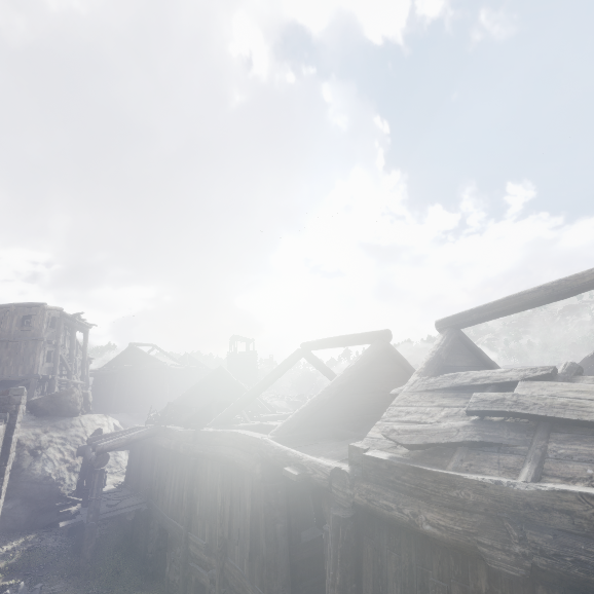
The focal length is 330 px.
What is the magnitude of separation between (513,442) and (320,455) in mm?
3978

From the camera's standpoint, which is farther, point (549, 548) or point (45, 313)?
point (45, 313)

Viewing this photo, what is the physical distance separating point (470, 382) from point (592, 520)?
2.83 m

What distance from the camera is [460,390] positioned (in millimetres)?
5998

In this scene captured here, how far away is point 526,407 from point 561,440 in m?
0.55

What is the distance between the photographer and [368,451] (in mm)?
5673

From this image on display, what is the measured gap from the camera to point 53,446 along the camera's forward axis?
1879cm

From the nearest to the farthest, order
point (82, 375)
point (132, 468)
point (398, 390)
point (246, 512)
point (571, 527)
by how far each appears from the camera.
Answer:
point (571, 527) → point (398, 390) → point (246, 512) → point (132, 468) → point (82, 375)

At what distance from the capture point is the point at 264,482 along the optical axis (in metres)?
7.43

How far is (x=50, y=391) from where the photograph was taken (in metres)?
26.3

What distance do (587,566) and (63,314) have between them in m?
34.1

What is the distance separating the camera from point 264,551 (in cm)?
688

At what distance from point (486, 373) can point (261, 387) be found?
8.97 metres

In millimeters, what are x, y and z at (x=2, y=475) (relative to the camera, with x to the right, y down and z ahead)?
(-10816, 6579, 12083)

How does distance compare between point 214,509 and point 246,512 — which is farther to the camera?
point 214,509

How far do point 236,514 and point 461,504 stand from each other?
6122mm

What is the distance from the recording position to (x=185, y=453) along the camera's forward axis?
11585 millimetres

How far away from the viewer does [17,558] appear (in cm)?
1342

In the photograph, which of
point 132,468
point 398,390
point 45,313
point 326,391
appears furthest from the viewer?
point 45,313

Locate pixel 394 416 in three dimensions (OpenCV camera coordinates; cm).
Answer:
(183, 227, 625)

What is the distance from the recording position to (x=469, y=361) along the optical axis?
9131 mm

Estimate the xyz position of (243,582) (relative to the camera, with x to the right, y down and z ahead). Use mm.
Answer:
(-1210, 6403, 7457)

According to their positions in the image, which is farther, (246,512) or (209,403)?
(209,403)
